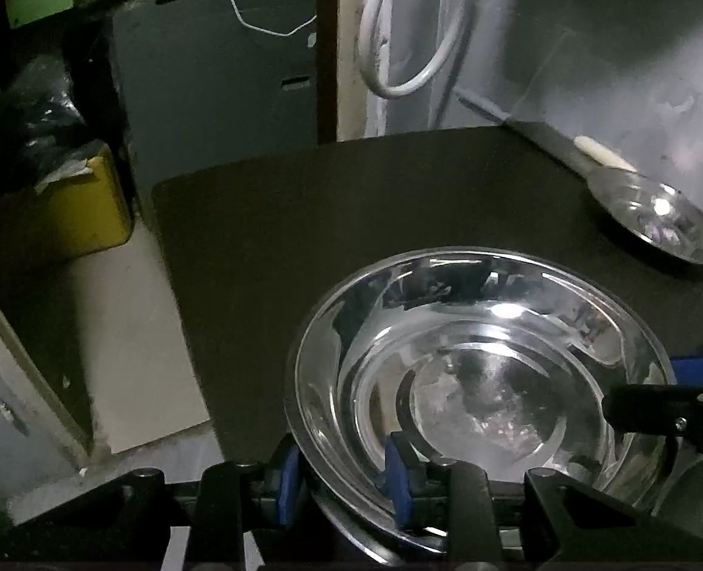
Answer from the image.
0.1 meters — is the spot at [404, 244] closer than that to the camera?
no
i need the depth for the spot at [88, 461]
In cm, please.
About 85.5 centimeters from the camera.
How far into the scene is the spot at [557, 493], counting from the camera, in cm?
It's roughly 8.2 centimeters from the lens.
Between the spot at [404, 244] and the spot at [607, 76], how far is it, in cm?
Roughly 37.3 centimeters in a straight line.
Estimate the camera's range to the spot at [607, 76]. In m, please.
Maybe 0.434 meters.
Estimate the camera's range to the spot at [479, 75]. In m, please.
Around 0.625 meters.
